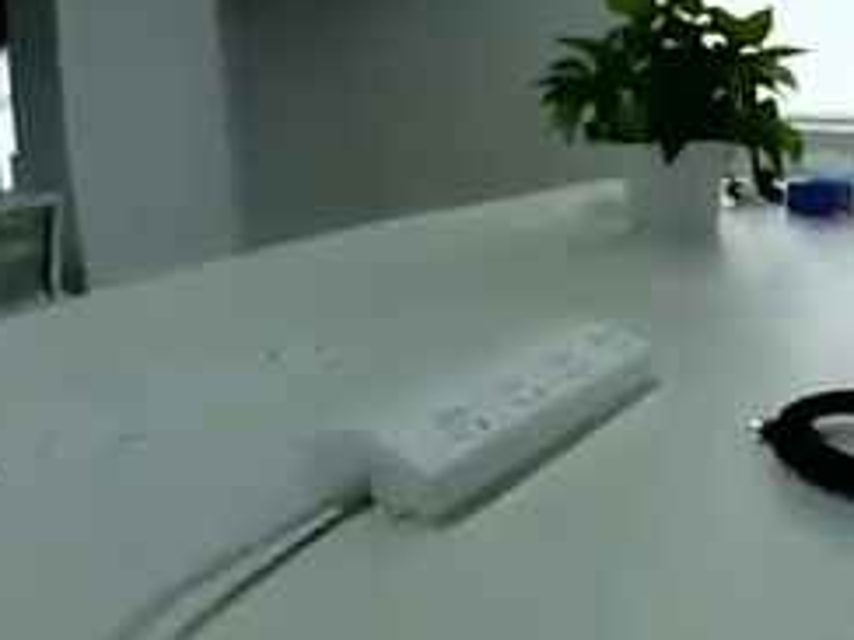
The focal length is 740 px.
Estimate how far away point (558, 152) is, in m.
2.646
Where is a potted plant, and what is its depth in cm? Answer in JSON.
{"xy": [673, 99], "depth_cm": 87.2}
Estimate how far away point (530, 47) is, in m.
2.593
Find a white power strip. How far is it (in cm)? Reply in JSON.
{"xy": [505, 421], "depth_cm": 33.4}
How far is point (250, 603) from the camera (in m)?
0.246
